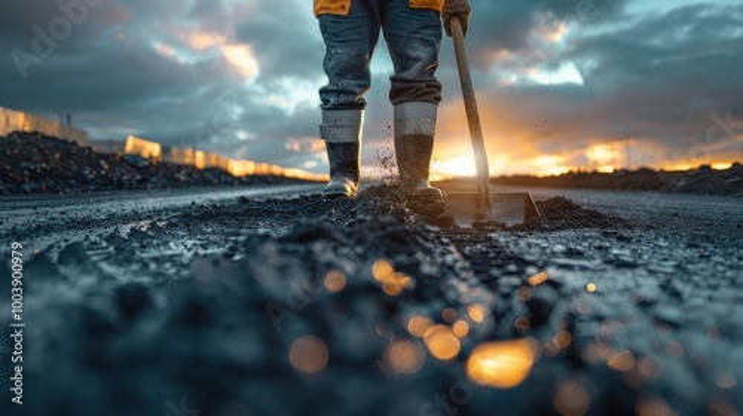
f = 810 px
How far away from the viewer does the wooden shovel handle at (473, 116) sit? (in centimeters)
Depth: 308.0 cm.
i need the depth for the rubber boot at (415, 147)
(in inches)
127.6 in or so.
